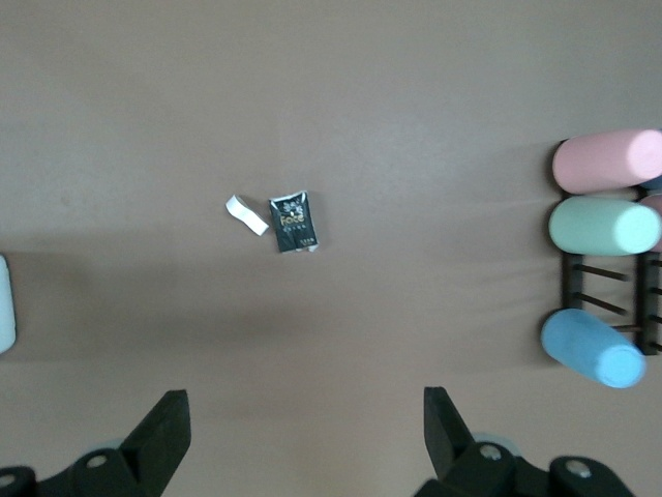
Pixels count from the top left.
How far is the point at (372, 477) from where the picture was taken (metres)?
0.592 metres.

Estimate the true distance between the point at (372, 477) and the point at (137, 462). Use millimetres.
566 millimetres.

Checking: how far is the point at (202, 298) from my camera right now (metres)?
0.567 metres.

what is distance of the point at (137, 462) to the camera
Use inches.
4.4 inches.

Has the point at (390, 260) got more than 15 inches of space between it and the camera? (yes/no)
Yes.

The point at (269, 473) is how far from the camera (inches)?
23.4 inches.

